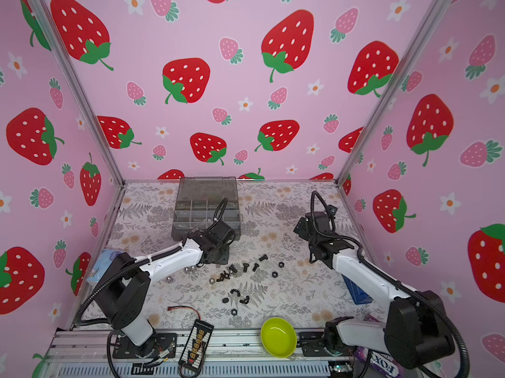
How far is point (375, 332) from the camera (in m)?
0.516
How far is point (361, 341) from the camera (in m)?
0.570
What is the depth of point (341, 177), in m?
1.233
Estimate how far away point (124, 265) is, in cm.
46.6
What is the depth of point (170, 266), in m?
0.525
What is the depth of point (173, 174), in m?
1.244
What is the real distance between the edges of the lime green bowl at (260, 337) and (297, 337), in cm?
11.7
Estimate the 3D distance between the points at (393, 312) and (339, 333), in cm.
26.7
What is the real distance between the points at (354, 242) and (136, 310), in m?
0.586
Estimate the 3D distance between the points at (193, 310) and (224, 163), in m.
0.707
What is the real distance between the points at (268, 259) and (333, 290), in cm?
25.9
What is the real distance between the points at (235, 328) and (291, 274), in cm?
29.6
